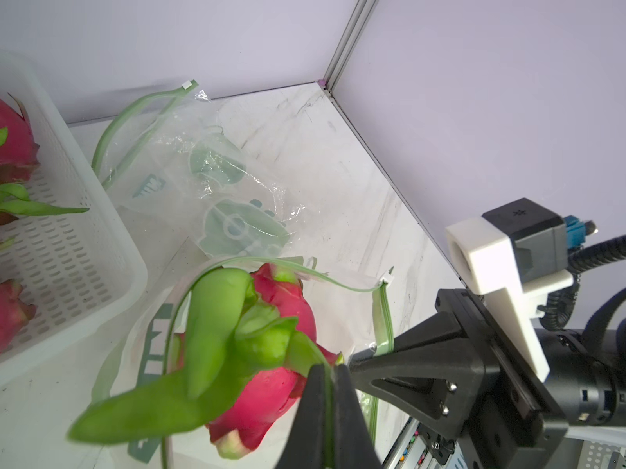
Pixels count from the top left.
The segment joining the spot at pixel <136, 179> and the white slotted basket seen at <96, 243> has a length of 117 mm.
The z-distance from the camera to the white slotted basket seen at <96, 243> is 390 mm.
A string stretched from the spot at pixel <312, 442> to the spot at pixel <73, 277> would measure 440 mm.
